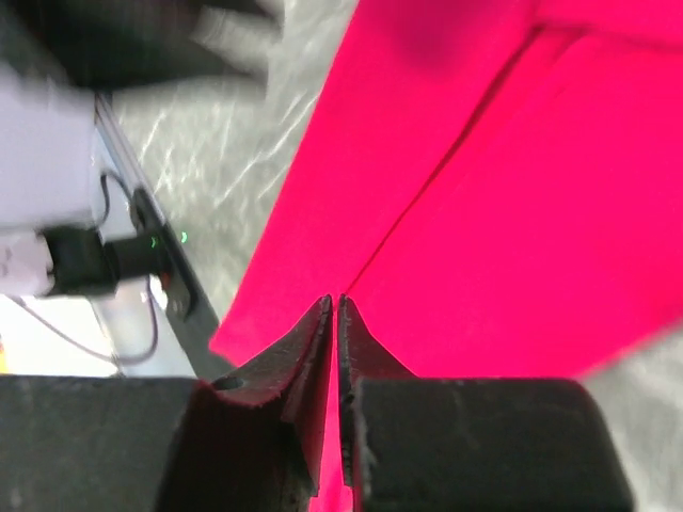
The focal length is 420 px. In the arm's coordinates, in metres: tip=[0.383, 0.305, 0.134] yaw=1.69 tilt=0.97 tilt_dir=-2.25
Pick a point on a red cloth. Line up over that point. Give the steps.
Red cloth: at (485, 181)
Spot straight below the gripper: (486, 255)
Offset right in the picture ~ -0.003 m
Offset up in the picture ~ 0.038 m
Picture right, in the arm's axes = (cos(yaw), sin(yaw)) = (cos(1.69), sin(1.69)) = (-0.119, 0.993)
Picture up, in the arm's axes = (-sin(yaw), cos(yaw)) = (-0.993, -0.119)
Move = offset right * picture right + offset up * picture up = -0.003 * (-0.119, 0.993) + 0.038 * (-0.993, -0.119) = (-0.037, -0.008) m
Target = tip + move = (0.383, 0.305) + (-0.037, -0.008) = (0.346, 0.297) m
Length of the move = sqrt((-0.037)**2 + (-0.008)**2) = 0.038 m
Lined up already (within 0.02 m)? 0.038 >= 0.02, so no
